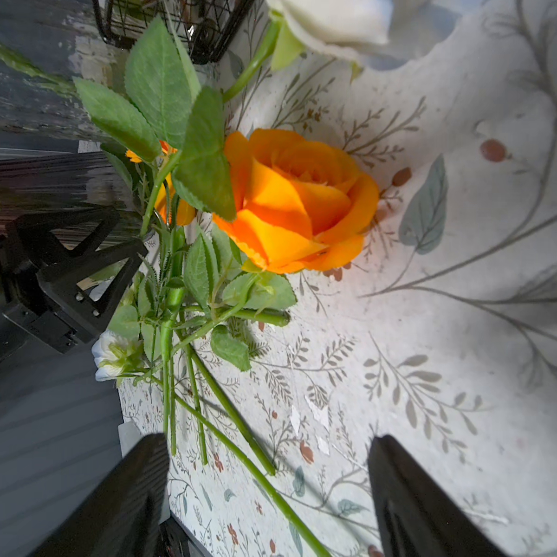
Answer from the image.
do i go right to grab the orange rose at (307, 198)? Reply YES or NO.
YES

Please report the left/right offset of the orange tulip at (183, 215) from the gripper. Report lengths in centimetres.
left: 7.4

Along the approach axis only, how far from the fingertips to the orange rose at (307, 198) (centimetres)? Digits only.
4.7

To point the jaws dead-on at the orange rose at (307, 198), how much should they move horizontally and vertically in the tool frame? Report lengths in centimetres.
right: 1.2; up: 6.0

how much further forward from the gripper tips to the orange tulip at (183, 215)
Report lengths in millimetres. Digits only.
187

